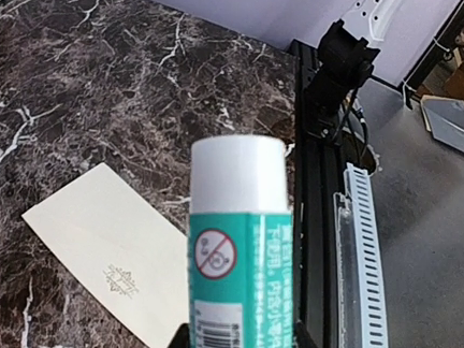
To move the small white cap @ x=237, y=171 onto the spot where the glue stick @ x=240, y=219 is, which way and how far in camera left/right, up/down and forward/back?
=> right: 0 mm / down: 9 mm / back: 3 mm
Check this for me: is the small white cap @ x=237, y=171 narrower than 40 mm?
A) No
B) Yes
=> B
